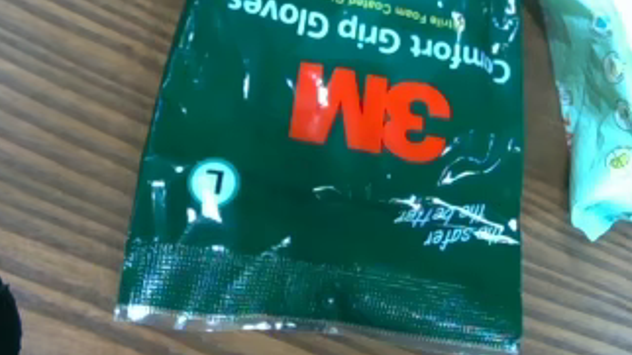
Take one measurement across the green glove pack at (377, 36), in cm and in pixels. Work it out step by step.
Real size ~ 13.3 cm
Edge pixels: (177, 27), (520, 44)
Size in pixels = sqrt((520 - 177)**2 + (44 - 27)**2) = 343 px
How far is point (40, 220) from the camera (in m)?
0.196
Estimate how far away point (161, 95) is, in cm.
20.9
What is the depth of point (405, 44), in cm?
24.0
